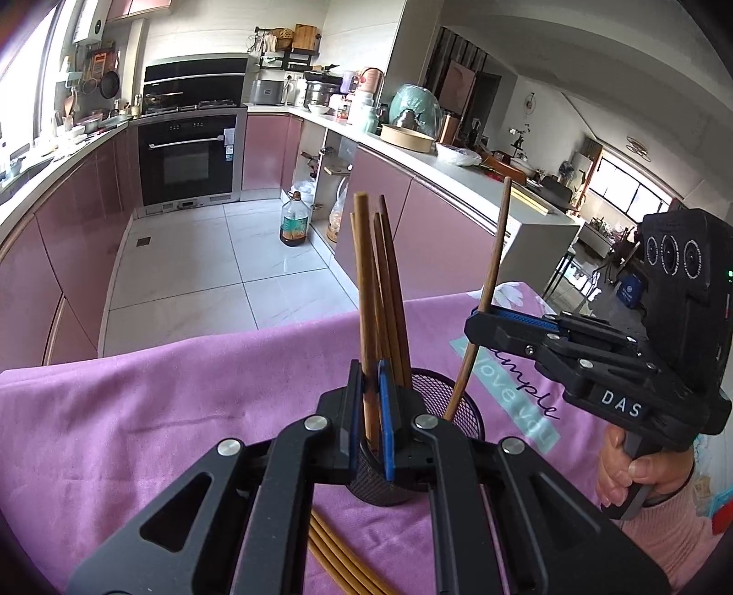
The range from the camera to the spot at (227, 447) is 6.3 centimeters.
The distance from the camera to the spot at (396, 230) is 101.6 centimeters.
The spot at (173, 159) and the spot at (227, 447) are 219.1 centimeters apart.
